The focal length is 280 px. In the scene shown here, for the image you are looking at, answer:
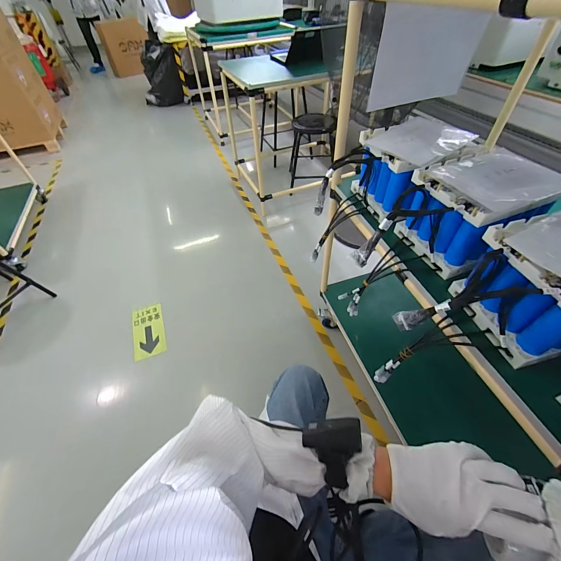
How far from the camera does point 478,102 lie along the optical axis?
3.342ft

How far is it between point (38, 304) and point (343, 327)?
1575mm

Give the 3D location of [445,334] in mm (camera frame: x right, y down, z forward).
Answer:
(322, 105, 542)

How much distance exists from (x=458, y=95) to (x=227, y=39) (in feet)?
5.941

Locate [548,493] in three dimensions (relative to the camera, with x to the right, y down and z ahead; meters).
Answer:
(0.280, 0.222, 0.292)

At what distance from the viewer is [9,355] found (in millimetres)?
1311

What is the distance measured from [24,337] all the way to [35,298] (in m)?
0.219

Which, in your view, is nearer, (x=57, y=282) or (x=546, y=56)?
(x=546, y=56)

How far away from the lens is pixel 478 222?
472 mm

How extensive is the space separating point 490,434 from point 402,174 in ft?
2.229

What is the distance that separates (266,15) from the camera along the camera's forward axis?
1.989 m

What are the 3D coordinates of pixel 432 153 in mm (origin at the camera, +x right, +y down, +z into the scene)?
(343, -285, 619)

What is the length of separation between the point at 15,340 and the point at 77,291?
343mm

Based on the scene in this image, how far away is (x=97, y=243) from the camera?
1.838m

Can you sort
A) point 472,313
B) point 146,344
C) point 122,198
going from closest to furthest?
1. point 472,313
2. point 146,344
3. point 122,198

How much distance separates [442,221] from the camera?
0.559m

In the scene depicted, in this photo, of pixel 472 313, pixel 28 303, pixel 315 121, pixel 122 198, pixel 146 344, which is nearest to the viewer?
pixel 472 313

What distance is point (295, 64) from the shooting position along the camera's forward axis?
1.411m

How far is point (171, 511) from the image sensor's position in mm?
196

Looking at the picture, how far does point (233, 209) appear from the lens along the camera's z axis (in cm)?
199.7

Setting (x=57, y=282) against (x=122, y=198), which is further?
(x=122, y=198)

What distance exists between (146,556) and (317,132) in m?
2.070

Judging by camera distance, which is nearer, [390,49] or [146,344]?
[390,49]
